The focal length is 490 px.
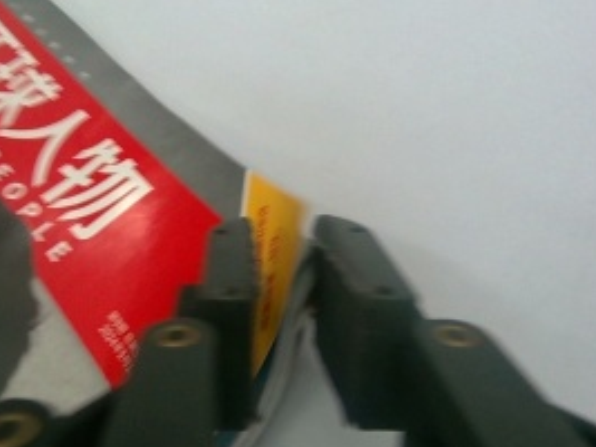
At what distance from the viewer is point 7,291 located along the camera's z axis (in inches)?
4.58

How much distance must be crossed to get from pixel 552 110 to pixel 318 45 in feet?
0.27

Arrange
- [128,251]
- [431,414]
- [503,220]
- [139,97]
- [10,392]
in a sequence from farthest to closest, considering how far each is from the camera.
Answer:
1. [139,97]
2. [503,220]
3. [128,251]
4. [10,392]
5. [431,414]

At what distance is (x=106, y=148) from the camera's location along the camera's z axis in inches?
6.08

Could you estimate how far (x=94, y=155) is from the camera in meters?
0.15

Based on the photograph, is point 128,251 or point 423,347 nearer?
point 423,347

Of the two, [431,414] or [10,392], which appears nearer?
[431,414]

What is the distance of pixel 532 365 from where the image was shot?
4.93 inches

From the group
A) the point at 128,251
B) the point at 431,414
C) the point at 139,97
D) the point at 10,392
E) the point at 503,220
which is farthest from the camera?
the point at 139,97

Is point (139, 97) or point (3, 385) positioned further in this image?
point (139, 97)

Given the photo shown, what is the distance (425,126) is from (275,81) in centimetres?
5.4

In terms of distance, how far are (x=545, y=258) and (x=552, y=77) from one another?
72 millimetres

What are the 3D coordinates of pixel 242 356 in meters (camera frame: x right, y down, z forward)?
(-0.009, 0.021, 0.076)

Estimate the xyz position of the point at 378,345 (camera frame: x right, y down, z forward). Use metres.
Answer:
(0.012, 0.019, 0.076)

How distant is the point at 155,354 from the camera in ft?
0.21

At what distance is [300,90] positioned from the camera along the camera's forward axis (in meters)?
0.17

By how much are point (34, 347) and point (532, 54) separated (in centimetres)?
18.4

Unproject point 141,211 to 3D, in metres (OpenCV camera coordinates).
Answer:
(-0.046, -0.004, 0.137)

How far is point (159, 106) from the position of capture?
0.546ft

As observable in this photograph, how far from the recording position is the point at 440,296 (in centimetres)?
13.4

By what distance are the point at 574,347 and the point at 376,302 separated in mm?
79

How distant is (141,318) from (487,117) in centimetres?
12.6

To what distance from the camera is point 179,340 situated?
6.9 centimetres
